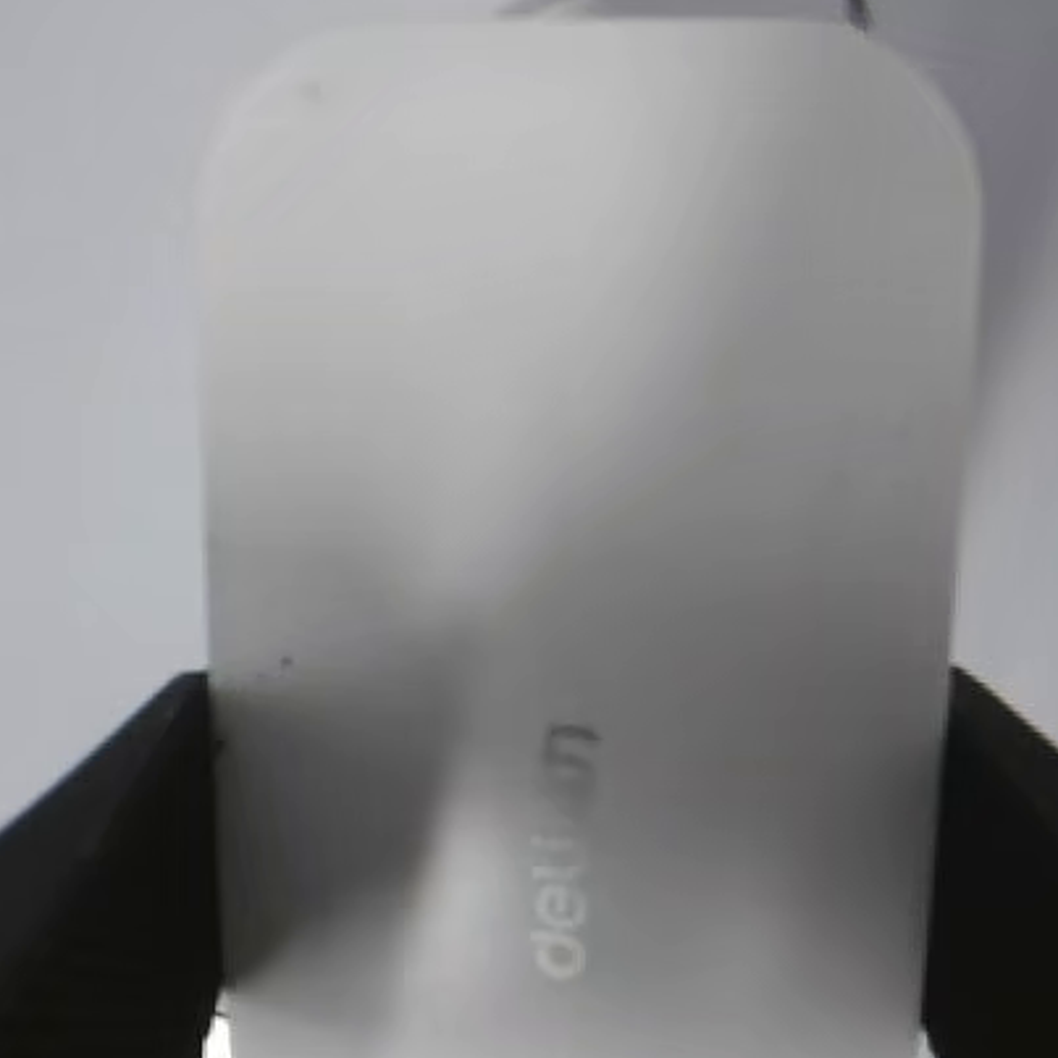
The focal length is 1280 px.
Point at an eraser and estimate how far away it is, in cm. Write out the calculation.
Pixel: (573, 476)
Edge pixels: (208, 586), (951, 586)
Size in the image = 951 − 208 = 743 px
Physical size ≈ 6.1 cm
Distance = focal length × physical size / size in the image = 1280 × 6.1 / 743 = 10.5 cm
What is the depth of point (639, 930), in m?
0.110
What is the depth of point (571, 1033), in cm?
11.2
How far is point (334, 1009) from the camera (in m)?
0.113
